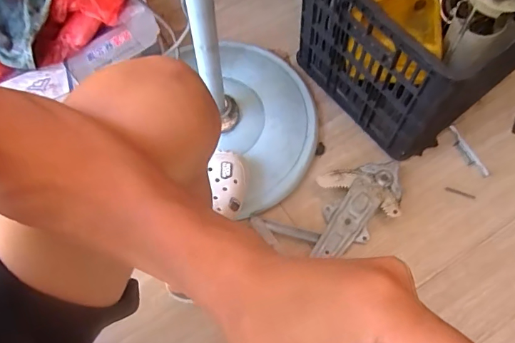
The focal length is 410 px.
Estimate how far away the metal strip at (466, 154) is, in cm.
84.3
